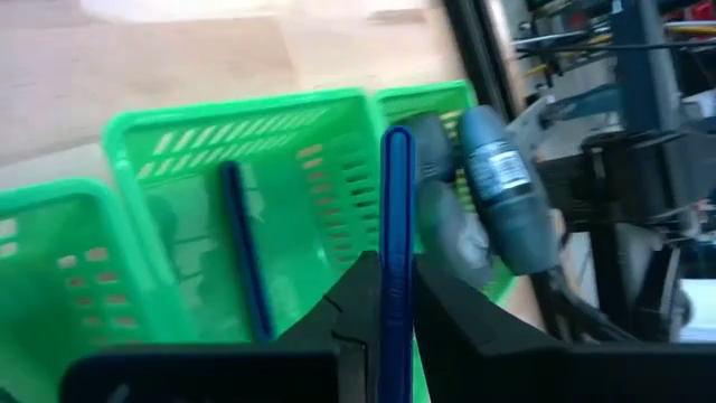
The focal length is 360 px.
The real-world distance between point (397, 67) and point (273, 170) is approximately 16 centimetres.
The real-world distance between point (467, 358) and the thin blue razor near (396, 213) is approximately 5 centimetres.
The real-world distance between point (261, 291) and point (474, 114) is approximately 17 centimetres.
The real-world distance between point (547, 318) and point (335, 364) is approximately 50 centimetres.
From the lens, the thin blue razor near (396, 213) is about 10 centimetres away.
In camera coordinates, point (261, 291) has a depth of 17 centimetres.
